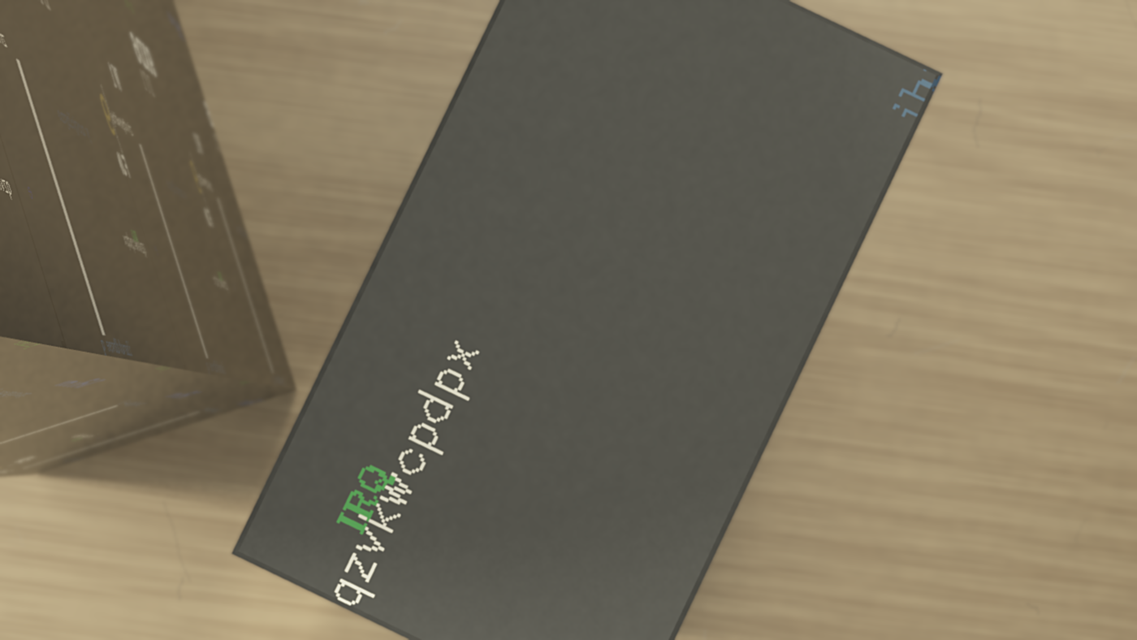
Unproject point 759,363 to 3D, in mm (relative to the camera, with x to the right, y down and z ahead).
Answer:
(24, 6, 296)

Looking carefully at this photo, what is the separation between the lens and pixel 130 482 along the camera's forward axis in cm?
47.8

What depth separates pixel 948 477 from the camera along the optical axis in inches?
18.81

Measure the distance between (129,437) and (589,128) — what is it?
0.186m

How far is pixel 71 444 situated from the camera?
1.380 ft

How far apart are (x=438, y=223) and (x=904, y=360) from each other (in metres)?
0.202

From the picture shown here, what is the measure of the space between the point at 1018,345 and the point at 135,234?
21.5 centimetres

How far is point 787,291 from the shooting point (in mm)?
297

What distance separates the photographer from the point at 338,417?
0.296 metres

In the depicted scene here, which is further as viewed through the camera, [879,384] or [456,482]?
[879,384]

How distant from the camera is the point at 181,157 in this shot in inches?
16.19

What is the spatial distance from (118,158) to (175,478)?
0.151 metres

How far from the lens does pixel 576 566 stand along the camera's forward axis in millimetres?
295

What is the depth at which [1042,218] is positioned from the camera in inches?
18.92

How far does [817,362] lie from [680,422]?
7.36 inches

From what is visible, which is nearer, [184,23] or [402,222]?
[402,222]

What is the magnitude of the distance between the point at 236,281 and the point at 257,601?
78mm

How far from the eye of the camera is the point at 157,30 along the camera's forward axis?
436 mm

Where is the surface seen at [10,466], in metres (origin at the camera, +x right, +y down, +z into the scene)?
(-0.103, 0.027, 0.426)

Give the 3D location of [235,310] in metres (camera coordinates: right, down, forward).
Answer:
(-0.060, -0.002, 0.418)
